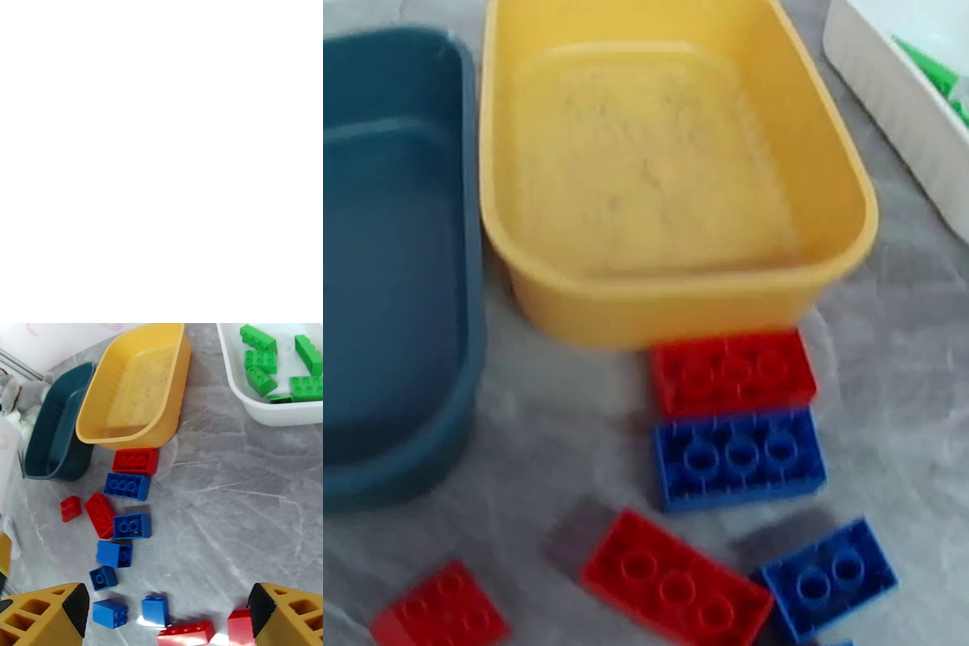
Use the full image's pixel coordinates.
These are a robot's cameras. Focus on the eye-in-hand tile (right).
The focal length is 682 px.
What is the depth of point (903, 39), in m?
0.45
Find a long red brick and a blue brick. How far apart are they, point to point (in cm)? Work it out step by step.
Long red brick: pixel (676, 588), depth ~ 23.5 cm
Blue brick: pixel (739, 458), depth ~ 26.6 cm
Offset across the image ~ 5.0 cm
Depth offset = 26.6 - 23.5 = 3.1 cm
Straight-line distance = sqrt(offset across the image**2 + depth offset**2) = sqrt(5.0**2 + 3.1**2) = 5.9 cm
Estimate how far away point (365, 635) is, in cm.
22.2
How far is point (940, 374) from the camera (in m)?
0.32
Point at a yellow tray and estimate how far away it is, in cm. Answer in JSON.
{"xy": [678, 303], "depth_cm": 25.0}
